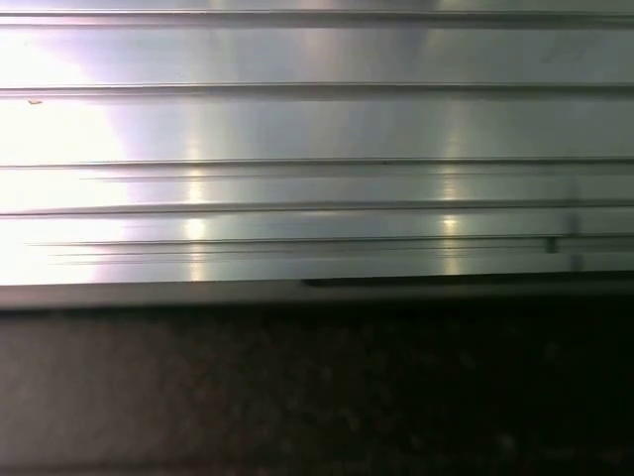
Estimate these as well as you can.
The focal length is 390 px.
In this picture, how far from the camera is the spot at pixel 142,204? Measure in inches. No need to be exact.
9
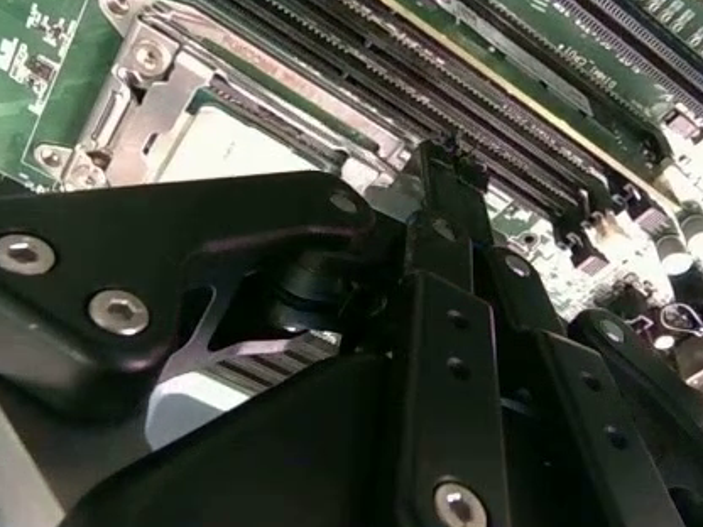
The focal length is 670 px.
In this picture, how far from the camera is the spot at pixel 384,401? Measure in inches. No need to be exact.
3
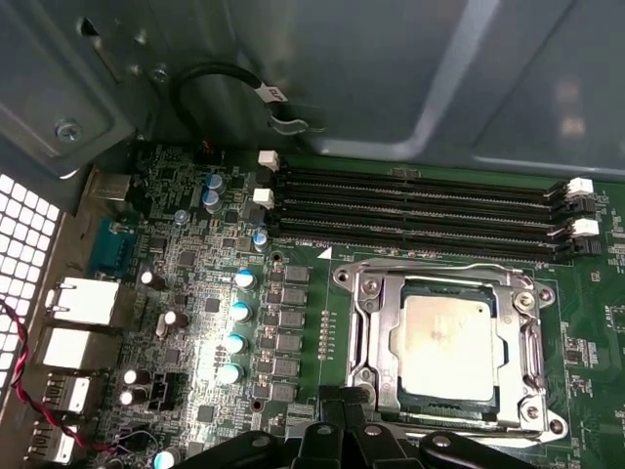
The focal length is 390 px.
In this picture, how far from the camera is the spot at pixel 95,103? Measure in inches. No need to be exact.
5
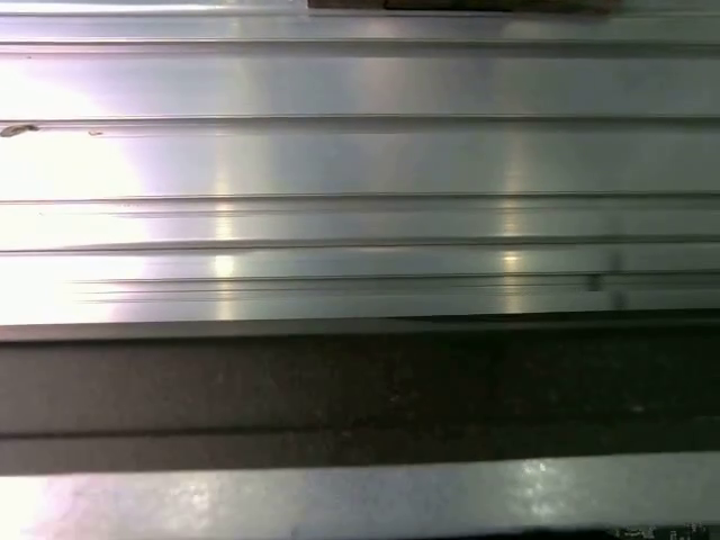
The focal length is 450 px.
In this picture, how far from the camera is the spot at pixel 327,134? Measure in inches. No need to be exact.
9
